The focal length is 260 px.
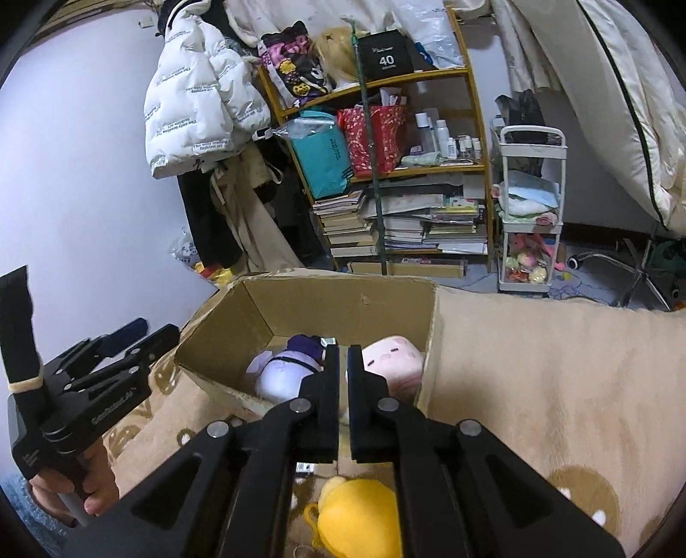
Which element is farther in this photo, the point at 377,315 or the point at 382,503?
the point at 377,315

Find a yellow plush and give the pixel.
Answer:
(356, 514)

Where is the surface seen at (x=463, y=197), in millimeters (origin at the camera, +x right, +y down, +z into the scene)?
(447, -320, 864)

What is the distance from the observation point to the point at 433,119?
0.76m

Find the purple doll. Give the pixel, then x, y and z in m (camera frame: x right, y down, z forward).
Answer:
(283, 374), at (-0.061, 0.093, 0.260)

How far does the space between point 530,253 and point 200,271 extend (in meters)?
1.36

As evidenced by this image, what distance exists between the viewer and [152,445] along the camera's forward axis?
0.27 metres

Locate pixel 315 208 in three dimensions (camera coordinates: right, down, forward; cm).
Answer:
(-10.5, -29.8, 100.8)

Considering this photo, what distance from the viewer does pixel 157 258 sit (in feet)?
3.30

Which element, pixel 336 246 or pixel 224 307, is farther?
pixel 336 246

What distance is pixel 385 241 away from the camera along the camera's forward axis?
103.2 centimetres

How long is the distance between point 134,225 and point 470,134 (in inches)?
57.49

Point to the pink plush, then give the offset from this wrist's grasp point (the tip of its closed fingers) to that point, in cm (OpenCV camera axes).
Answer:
(389,356), offset (4.3, 3.1, 10.9)

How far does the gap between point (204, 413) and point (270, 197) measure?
0.96 metres

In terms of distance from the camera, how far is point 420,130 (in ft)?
2.60

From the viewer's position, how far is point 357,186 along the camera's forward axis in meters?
0.96

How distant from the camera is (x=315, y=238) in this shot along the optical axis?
119.6 centimetres

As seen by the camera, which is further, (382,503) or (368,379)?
(382,503)

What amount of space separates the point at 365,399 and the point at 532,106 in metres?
0.74

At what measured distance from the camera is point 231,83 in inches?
24.85
